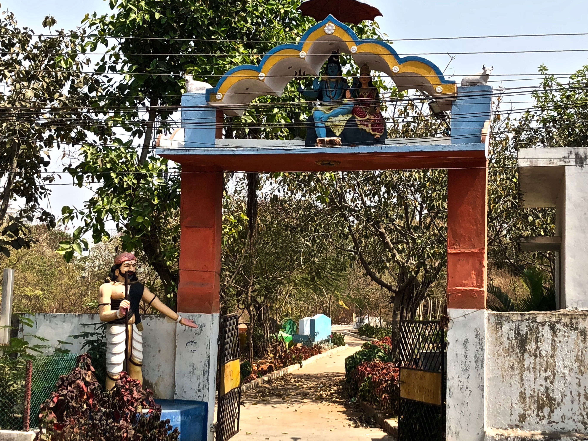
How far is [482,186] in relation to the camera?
9.37 m

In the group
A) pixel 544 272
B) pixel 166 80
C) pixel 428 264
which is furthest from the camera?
pixel 544 272

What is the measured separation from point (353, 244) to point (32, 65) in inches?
406

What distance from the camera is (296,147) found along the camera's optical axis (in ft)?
31.5

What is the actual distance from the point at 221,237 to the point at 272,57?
172 inches

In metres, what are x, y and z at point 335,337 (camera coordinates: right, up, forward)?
(2.23, -6.23, 37.10)

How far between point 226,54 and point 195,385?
6554mm

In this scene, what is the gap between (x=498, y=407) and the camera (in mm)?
8970

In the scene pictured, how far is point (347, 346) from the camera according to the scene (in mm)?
36451

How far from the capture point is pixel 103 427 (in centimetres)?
823

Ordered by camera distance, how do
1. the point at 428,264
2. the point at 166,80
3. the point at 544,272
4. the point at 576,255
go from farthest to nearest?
the point at 544,272 → the point at 428,264 → the point at 166,80 → the point at 576,255

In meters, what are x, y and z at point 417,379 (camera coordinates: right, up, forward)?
(1.77, -2.29, 9.97)

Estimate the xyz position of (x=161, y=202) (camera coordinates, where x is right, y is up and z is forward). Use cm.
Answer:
(-251, 35, 1338)

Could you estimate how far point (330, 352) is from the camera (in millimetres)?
31181

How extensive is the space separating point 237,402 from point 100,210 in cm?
424

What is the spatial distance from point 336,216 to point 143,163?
21.5ft

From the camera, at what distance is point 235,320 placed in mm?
10869

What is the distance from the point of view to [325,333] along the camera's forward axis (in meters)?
36.4

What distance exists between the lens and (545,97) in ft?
60.8

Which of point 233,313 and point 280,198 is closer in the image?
point 233,313

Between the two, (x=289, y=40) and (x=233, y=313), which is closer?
(x=233, y=313)

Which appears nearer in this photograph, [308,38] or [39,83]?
[308,38]

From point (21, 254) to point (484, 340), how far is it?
706 inches
